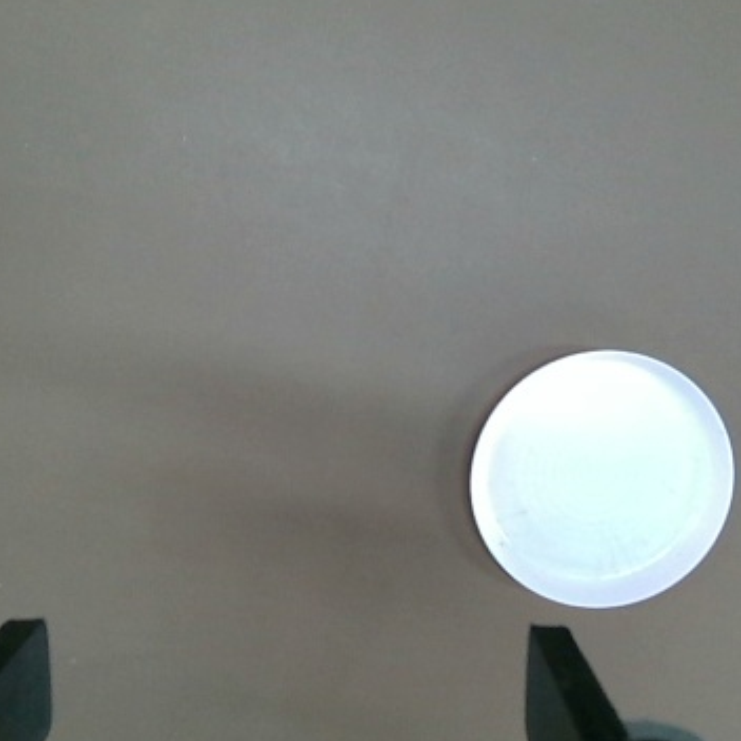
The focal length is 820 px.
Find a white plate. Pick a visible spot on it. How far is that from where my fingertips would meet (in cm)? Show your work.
Where the fingertips would meet: at (297, 645), depth: about 16.4 cm
White plate: at (605, 455), depth: about 58.3 cm
Forward = object depth - fingertip depth = 58.3 - 16.4 = 41.9 cm
Right of the fingertips: about 19.3 cm
Down from the fingertips: about 1.7 cm
Total distance = sqrt(forward^2 + right^2 + down^2) = sqrt(41.9^2 + 19.3^2 + 1.7^2) = 46.2 cm
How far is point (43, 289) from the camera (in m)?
0.57
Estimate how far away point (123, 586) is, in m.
0.60
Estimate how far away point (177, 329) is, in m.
0.58
